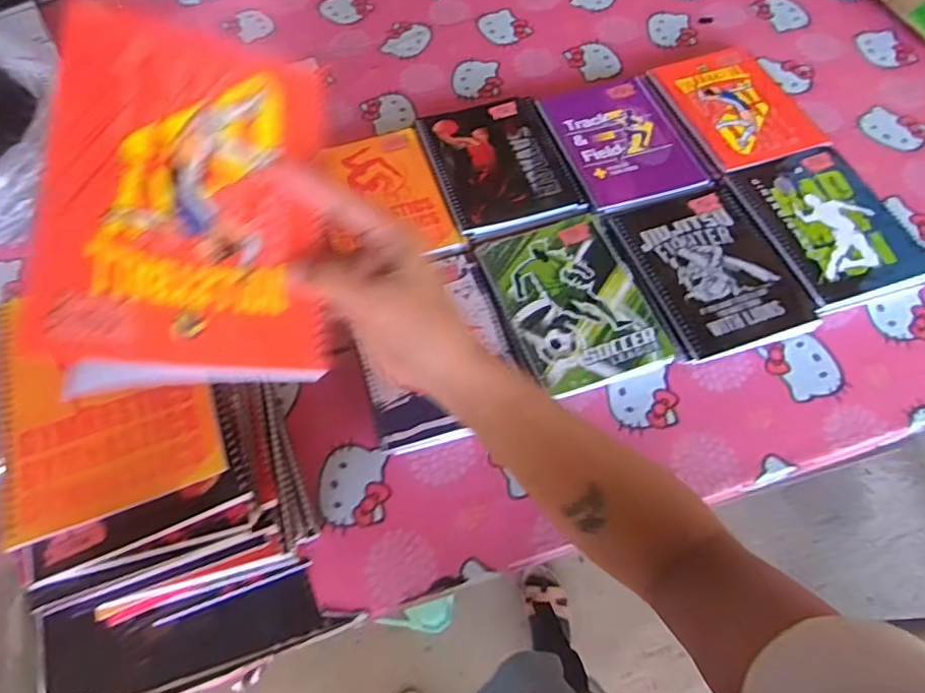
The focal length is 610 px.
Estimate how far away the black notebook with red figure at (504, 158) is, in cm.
78.6
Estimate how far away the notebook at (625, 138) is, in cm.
80.0
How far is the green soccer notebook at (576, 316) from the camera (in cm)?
68.2
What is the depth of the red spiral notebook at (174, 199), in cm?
33.7
